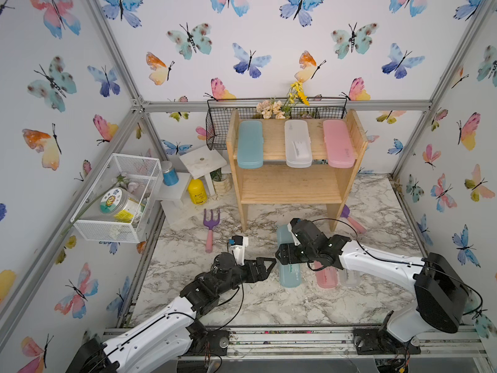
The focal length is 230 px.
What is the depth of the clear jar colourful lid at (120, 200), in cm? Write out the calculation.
True size ≈ 7.0 cm
Endpoints: (119, 212), (120, 188)
Apparent size = √((120 - 119)² + (212 - 188)²) = 24 px
Distance from the camera = focal length × true size / apparent size = 230 × 7.0 / 24 = 67.1 cm
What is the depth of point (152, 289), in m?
0.866
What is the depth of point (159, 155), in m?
1.125
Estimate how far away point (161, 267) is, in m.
0.923
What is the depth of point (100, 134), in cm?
78.9
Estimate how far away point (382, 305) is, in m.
0.829
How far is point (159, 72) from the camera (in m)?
0.876
